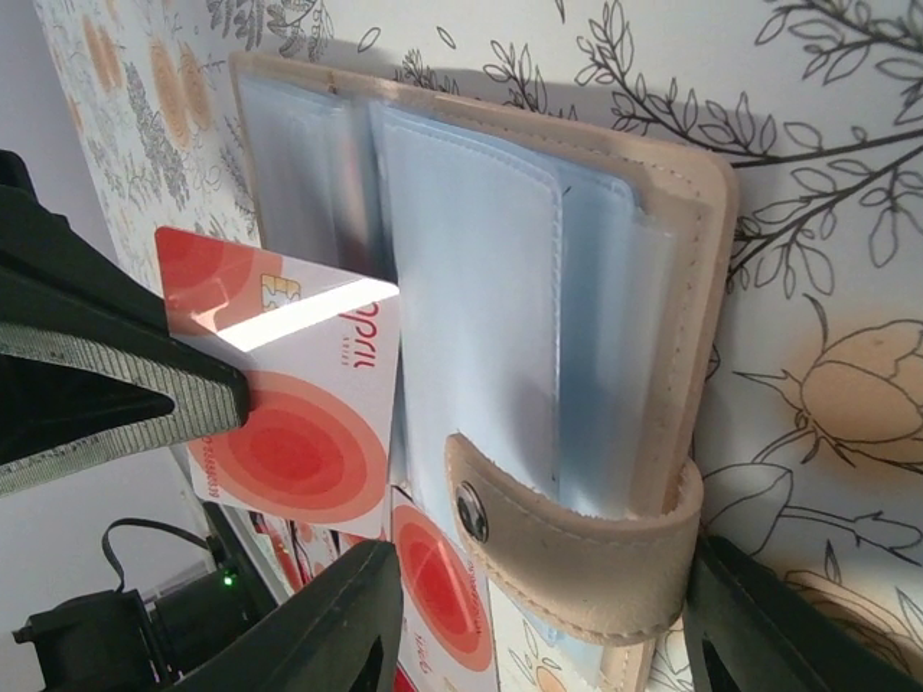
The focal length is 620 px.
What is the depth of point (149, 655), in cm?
43.3
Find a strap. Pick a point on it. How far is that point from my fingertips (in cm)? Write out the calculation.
Where the fingertips would meet: pixel (550, 571), depth ≈ 9.5 cm
Strap: pixel (592, 570), depth ≈ 8.3 cm
Forward = object depth - fingertip depth = 8.3 - 9.5 = -1.2 cm
Right of the fingertips ≈ 0.5 cm
Down from the fingertips ≈ -0.5 cm
Total distance = √(forward² + right² + down²) = √((-1.2)² + 0.5² + (-0.5)²) = 1.4 cm
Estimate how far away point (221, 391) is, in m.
0.143
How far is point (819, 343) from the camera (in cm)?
7.0
